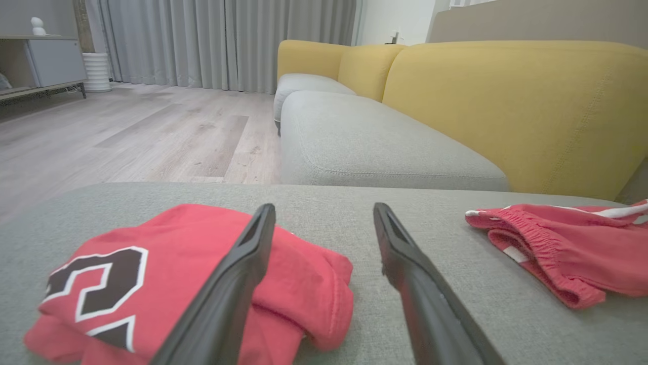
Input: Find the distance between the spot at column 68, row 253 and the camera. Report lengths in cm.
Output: 20.7 cm
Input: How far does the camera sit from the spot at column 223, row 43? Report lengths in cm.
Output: 299.0 cm
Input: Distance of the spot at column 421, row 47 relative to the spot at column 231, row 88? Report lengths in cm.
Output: 274.1 cm
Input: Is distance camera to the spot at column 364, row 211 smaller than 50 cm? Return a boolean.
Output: True
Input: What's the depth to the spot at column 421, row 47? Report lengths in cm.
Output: 122.7 cm
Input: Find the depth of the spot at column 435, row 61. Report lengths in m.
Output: 1.041 m
